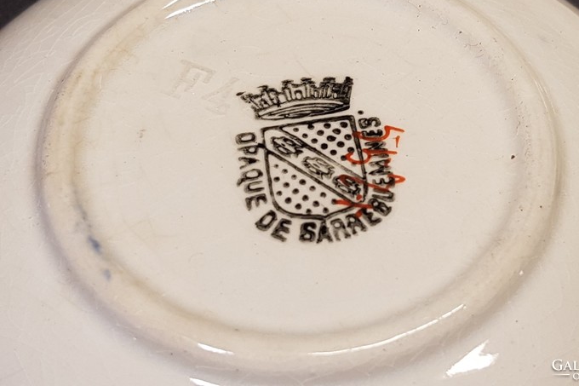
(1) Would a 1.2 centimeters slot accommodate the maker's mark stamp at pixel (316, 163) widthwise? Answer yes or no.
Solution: No.
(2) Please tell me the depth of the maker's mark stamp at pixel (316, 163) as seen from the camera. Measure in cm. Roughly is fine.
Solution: 22 centimeters.
